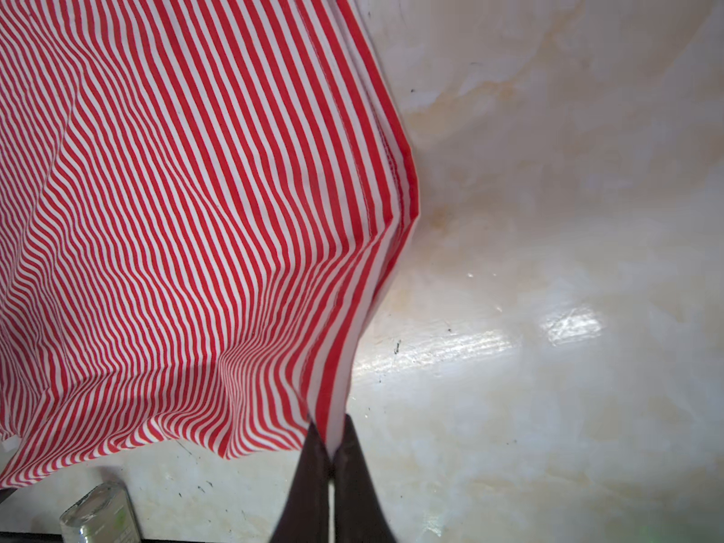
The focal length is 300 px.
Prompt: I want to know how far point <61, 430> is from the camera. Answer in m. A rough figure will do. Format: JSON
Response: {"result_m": 0.27}

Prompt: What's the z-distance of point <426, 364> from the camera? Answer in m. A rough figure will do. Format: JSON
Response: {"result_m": 0.18}

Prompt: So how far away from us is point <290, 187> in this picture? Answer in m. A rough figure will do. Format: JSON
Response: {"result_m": 0.17}

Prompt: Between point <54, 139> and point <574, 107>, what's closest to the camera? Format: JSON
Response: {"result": "point <574, 107>"}

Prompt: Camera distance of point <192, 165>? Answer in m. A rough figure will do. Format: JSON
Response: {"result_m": 0.19}

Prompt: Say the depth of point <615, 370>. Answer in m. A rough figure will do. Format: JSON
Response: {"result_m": 0.16}

